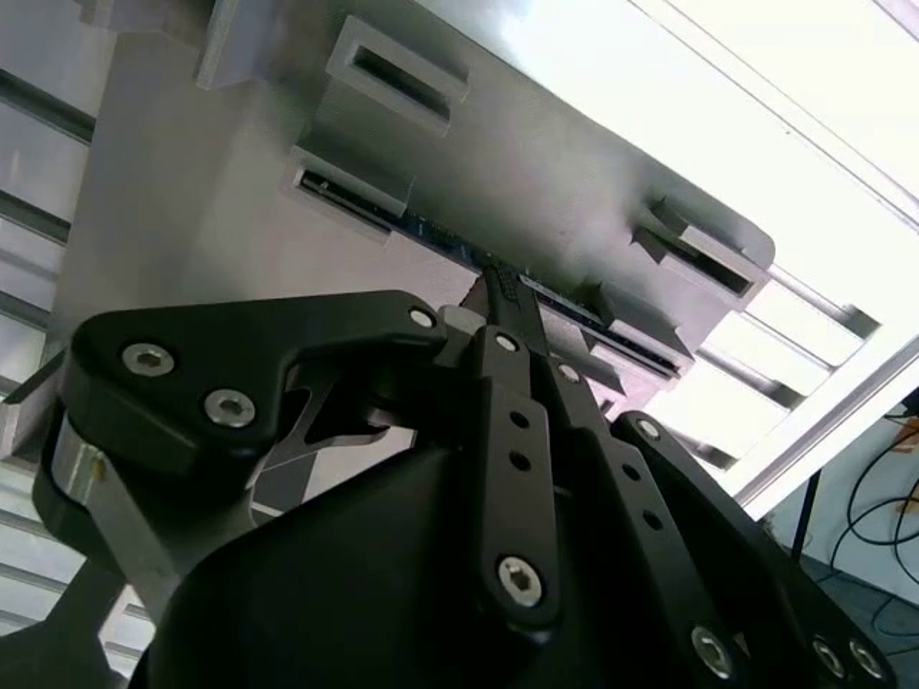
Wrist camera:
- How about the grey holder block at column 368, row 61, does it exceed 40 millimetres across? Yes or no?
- No
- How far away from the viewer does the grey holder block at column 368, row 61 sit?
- 15 centimetres
